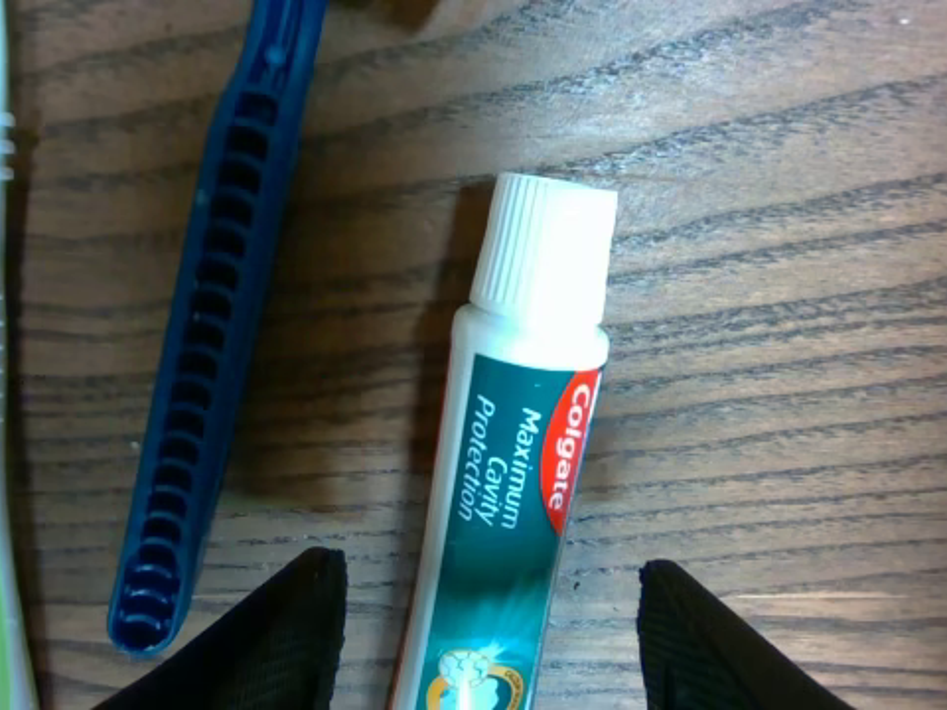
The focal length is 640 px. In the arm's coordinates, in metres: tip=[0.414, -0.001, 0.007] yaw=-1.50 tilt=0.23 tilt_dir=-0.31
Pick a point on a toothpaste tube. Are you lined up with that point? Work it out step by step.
Toothpaste tube: at (517, 434)
Going straight down, the gripper lands at: (484, 583)
Error right in the image ≈ 0.004 m
Error up in the image ≈ 0.026 m
Image right, in the arm's axes = (cos(yaw), sin(yaw)) = (cos(-1.50), sin(-1.50)) = (0.071, -0.997)
Image up, in the arm's axes = (-sin(yaw), cos(yaw)) = (0.997, 0.071)
Move = error right * image right + error up * image up = 0.004 * (0.071, -0.997) + 0.026 * (0.997, 0.071) = (0.026, -0.002) m
Target = tip + move = (0.414, -0.001) + (0.026, -0.002) = (0.440, -0.003) m
Distance to move = sqrt(0.026^2 + (-0.002)^2) = 0.026 m
Lined up (within 0.02 m)? 0.026 >= 0.02, so no
